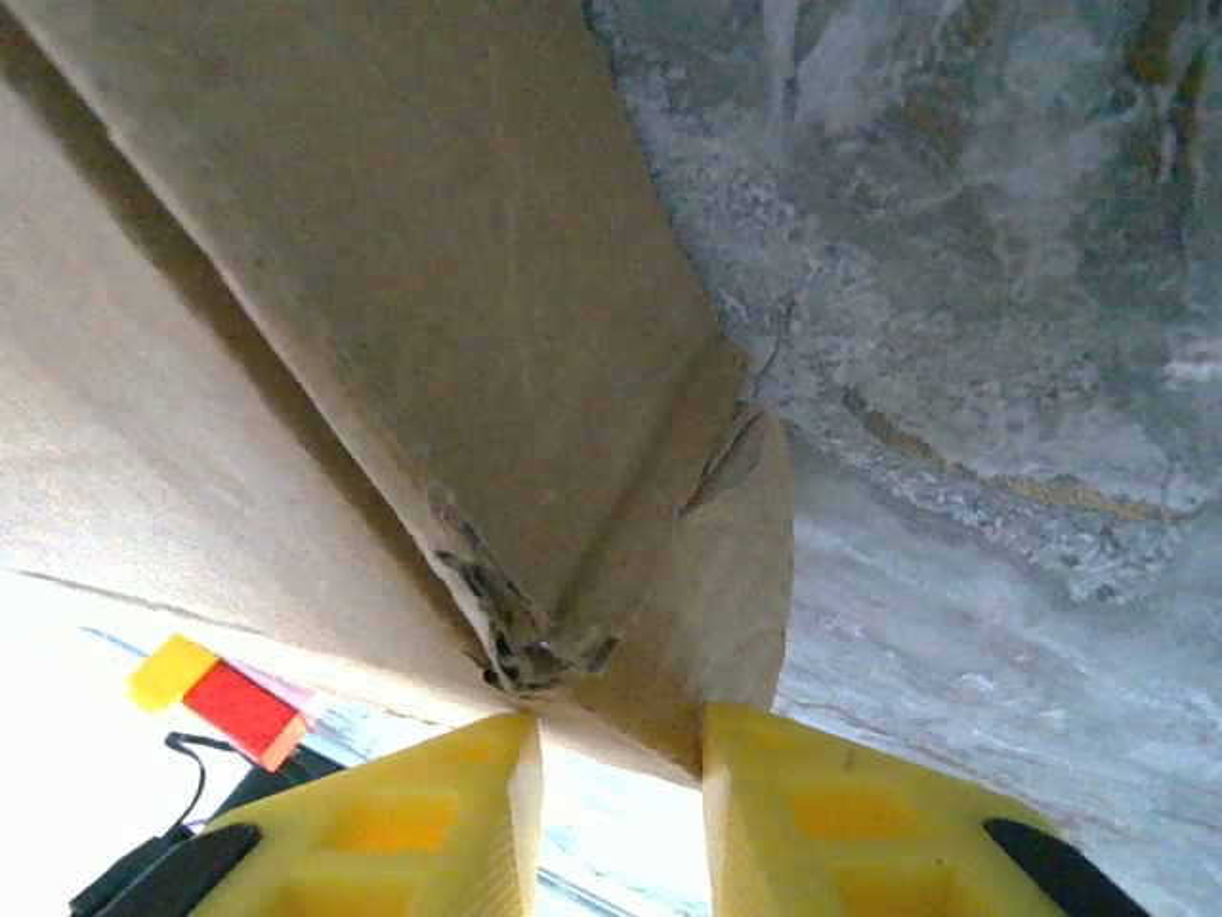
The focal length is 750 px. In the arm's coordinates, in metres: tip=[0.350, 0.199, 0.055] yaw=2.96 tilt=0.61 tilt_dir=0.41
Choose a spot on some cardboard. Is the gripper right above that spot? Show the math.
Cardboard: pixel (413, 190)
Where the gripper would land: (622, 741)
Error right in the image ≈ -0.022 m
Error up in the image ≈ 0.064 m
Image right, in the arm's axes = (cos(yaw), sin(yaw)) = (cos(2.96), sin(2.96)) = (-0.984, 0.181)
Image up, in the arm's axes = (-sin(yaw), cos(yaw)) = (-0.181, -0.984)
Move = error right × image right + error up × image up = -0.022 × (-0.984, 0.181) + 0.064 × (-0.181, -0.984) = (0.010, -0.067) m
New position = tip + move = (0.350, 0.199) + (0.010, -0.067) = (0.360, 0.132) m
Distance to move = √(0.010² + (-0.067)²) = 0.068 m
Lined up (within 0.02 m)? 0.068 ≥ 0.02, so no
